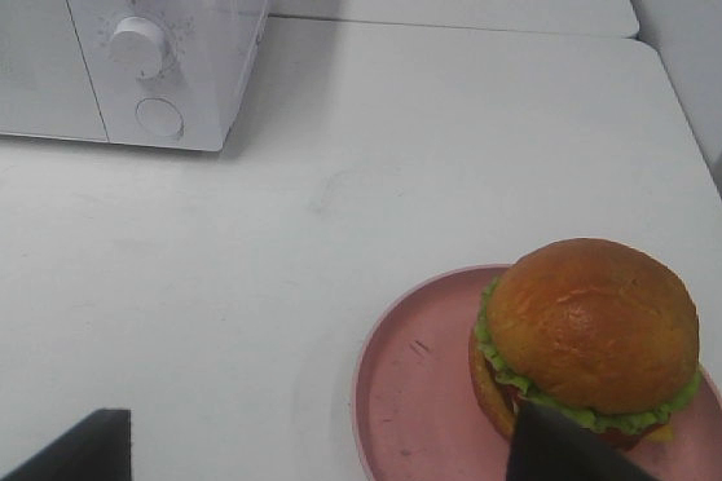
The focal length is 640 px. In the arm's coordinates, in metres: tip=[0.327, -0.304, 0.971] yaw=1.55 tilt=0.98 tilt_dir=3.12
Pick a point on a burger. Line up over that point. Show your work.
Burger: at (586, 336)
Going straight down, the gripper lands: below the image
Offset right in the image ~ 0.128 m
Offset up in the image ~ 0.110 m
Image right, in the arm's axes = (cos(yaw), sin(yaw)) = (cos(1.55), sin(1.55)) = (0.021, 1.000)
Image up, in the arm's axes = (-sin(yaw), cos(yaw)) = (-1.000, 0.021)
Move = offset right * image right + offset up * image up = 0.128 * (0.021, 1.000) + 0.110 * (-1.000, 0.021) = (-0.107, 0.130) m
Goal = tip + move = (0.327, -0.304) + (-0.107, 0.130) = (0.220, -0.174) m
Distance to move = sqrt((-0.107)**2 + 0.130**2) = 0.168 m
Already lined up (within 0.02 m)? 0.168 >= 0.02, so no
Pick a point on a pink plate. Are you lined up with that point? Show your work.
Pink plate: at (425, 427)
Going straight down, the gripper lands: below the image
Offset right in the image ~ 0.069 m
Offset up in the image ~ 0.106 m
Image right, in the arm's axes = (cos(yaw), sin(yaw)) = (cos(1.55), sin(1.55)) = (0.021, 1.000)
Image up, in the arm's axes = (-sin(yaw), cos(yaw)) = (-1.000, 0.021)
Move = offset right * image right + offset up * image up = 0.069 * (0.021, 1.000) + 0.106 * (-1.000, 0.021) = (-0.105, 0.071) m
Goal = tip + move = (0.327, -0.304) + (-0.105, 0.071) = (0.222, -0.233) m
Distance to move = sqrt((-0.105)**2 + 0.071**2) = 0.127 m
Lined up (within 0.02 m)? 0.127 >= 0.02, so no
